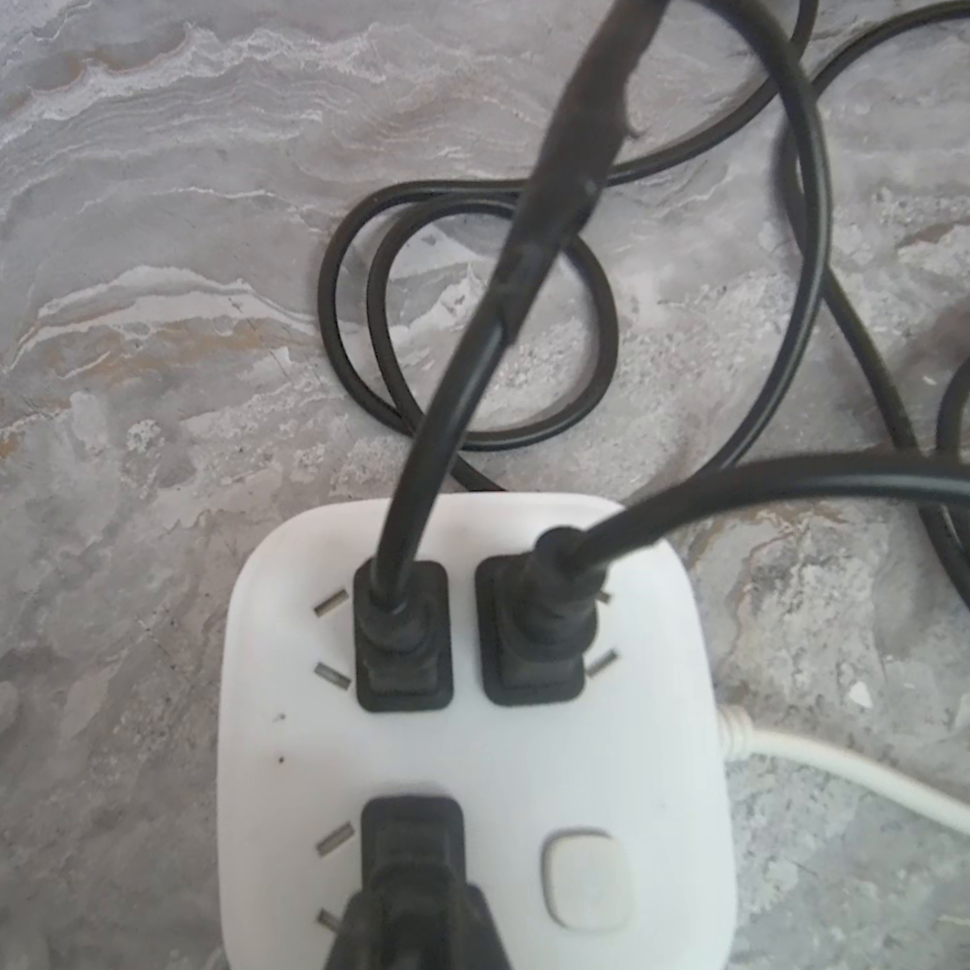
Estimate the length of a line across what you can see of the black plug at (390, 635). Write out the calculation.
Physical size ~ 1.5 cm
Endpoints: (355, 637), (449, 633)
Apparent size = sqrt((449 - 355)**2 + (637 - 633)**2) = 94 px
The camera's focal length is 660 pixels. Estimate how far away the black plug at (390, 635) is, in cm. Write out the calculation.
Depth = focal length * physical size / apparent size = 660 * 1.5 / 94 = 10.5 cm
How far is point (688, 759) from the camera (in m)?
0.117
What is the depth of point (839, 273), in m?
0.182
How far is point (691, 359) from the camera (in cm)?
17.5
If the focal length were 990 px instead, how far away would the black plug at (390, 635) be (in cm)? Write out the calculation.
Depth = focal length * physical size / apparent size = 990 * 1.5 / 94 = 15.8 cm
